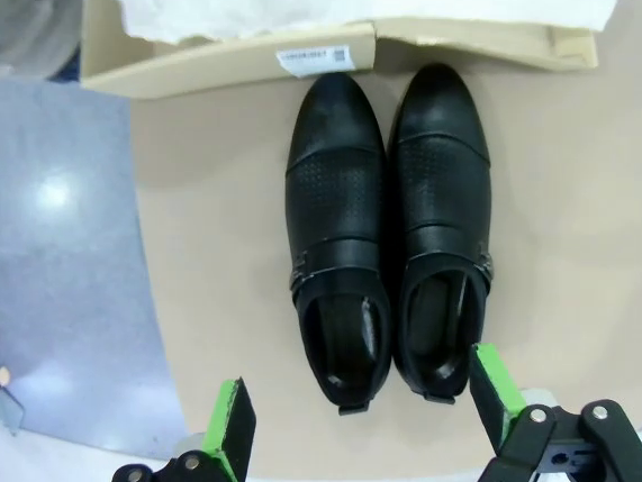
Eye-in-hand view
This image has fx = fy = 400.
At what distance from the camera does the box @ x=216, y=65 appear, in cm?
27.3 cm.
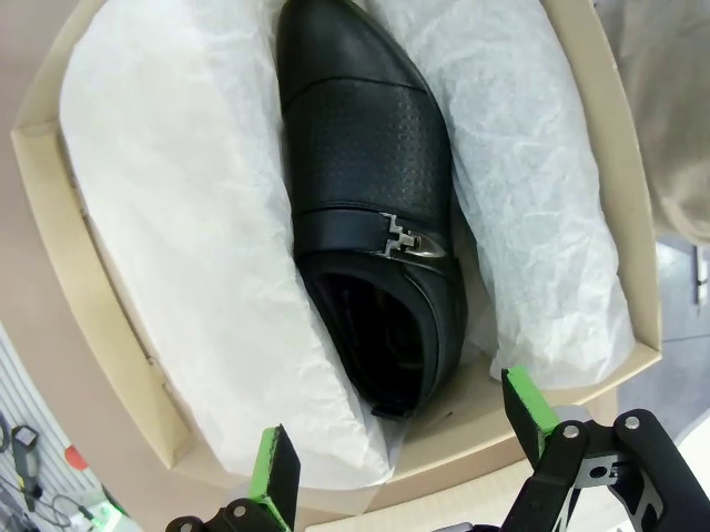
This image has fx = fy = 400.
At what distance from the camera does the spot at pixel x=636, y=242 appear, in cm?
21.0 cm.
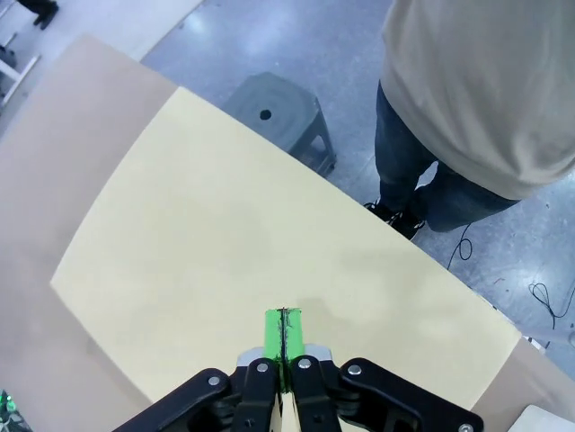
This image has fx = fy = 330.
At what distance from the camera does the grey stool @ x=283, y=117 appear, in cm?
94.7 cm.
